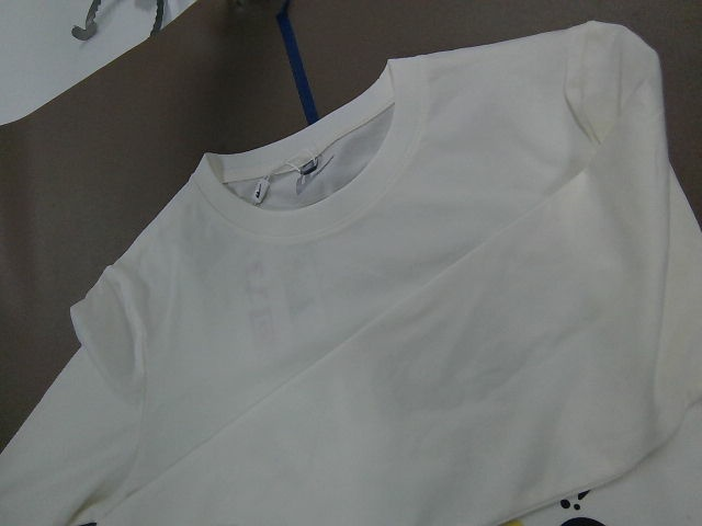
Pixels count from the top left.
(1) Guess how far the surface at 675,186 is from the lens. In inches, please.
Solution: about 11.6 inches
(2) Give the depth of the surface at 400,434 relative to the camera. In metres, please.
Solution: about 0.326 metres
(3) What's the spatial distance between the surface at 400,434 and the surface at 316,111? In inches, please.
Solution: about 9.8 inches
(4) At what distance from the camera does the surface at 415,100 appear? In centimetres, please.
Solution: about 36.8 centimetres
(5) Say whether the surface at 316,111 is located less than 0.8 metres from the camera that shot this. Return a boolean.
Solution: true
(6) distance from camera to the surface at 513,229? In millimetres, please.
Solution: about 321 millimetres
